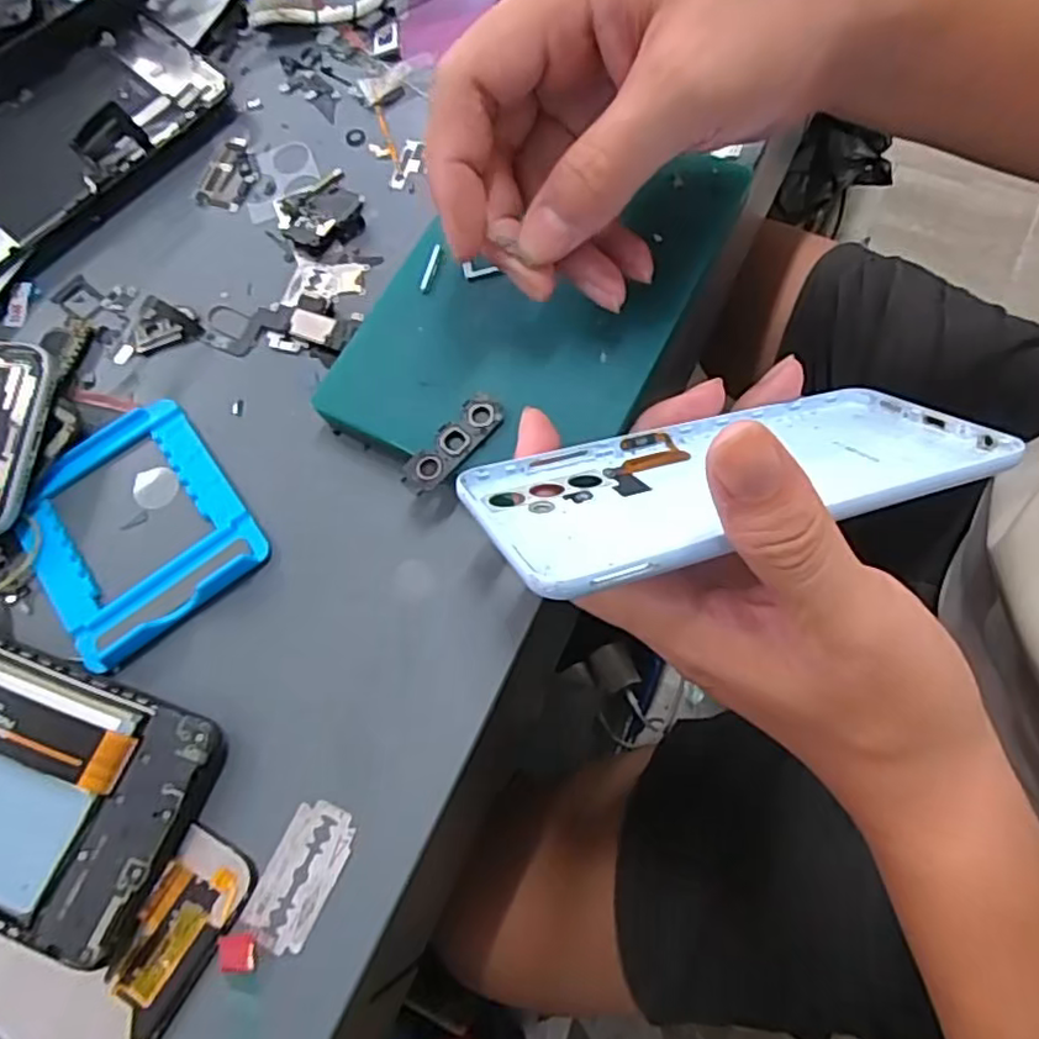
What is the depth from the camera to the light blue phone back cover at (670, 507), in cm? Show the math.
Opposite edges: (512, 569), (1007, 434)
Physical size across the line of sight ≈ 15.9 cm
Size in the image = √((1007 − 512)² + (569 − 434)²) = 513 px
Focal length ≈ 760 px
Depth = focal length × physical size / size in the image = 760 × 15.9 / 513 = 23.6 cm
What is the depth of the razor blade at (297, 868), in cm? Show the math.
Opposite edges: (336, 806), (262, 949)
Physical size across the line of sight ≈ 5.0 cm
Size in the image = √((336 − 262)² + (949 − 806)²) = 161 px
Depth = focal length × physical size / size in the image = 760 × 5.0 / 161 = 23.6 cm
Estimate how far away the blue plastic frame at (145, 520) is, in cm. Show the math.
Opposite edges: (41, 594), (224, 472)
Physical size across the line of sight ≈ 7.9 cm
Size in the image = √((224 − 41)² + (594 − 472)²) = 220 px
Depth = focal length × physical size / size in the image = 760 × 7.9 / 220 = 27.3 cm
